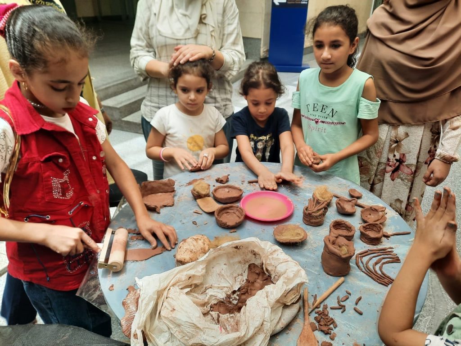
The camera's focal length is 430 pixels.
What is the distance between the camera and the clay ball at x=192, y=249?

1.29 m.

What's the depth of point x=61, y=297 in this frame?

1.37 m.

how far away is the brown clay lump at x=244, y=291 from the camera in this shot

1.23 m.

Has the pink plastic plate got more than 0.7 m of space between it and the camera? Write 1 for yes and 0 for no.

1

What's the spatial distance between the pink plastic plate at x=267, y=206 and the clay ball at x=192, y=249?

0.40 m.

